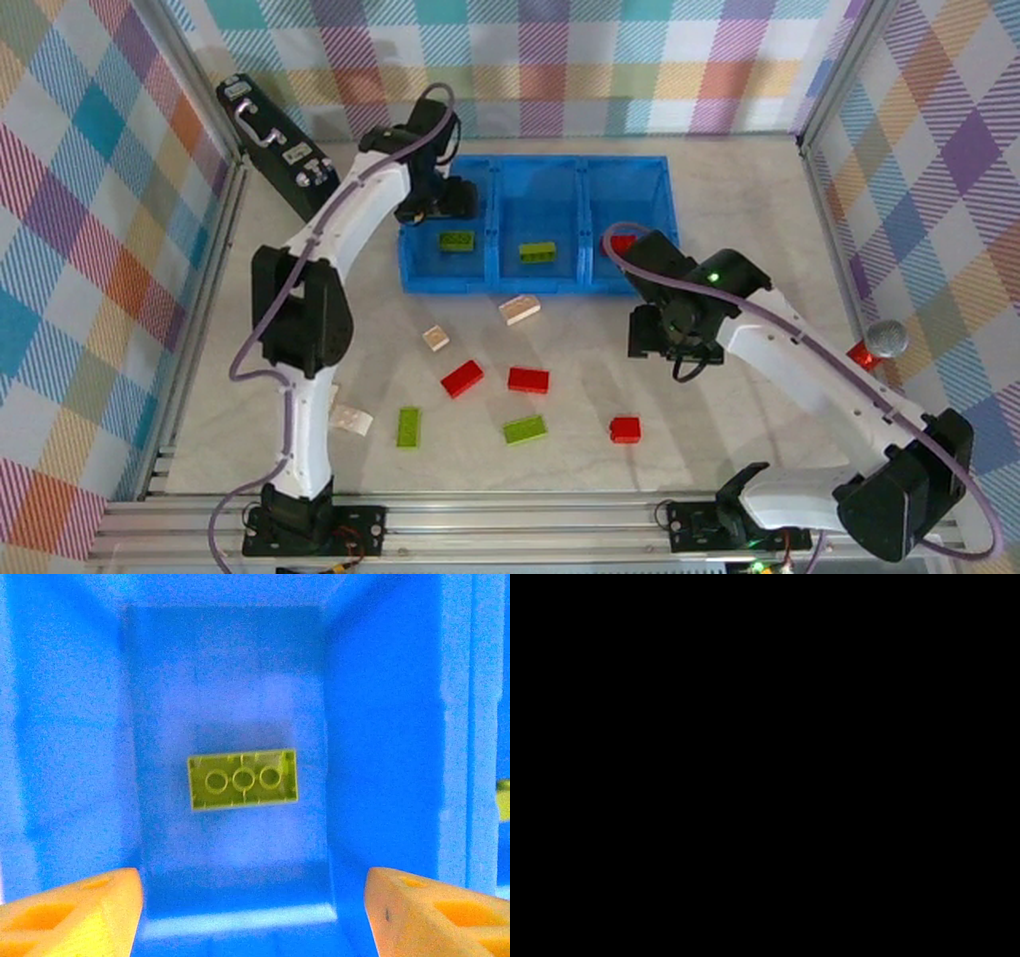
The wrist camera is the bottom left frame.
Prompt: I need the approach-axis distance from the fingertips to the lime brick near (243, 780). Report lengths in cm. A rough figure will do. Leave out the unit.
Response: 10

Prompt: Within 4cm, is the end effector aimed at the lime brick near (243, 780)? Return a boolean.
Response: True

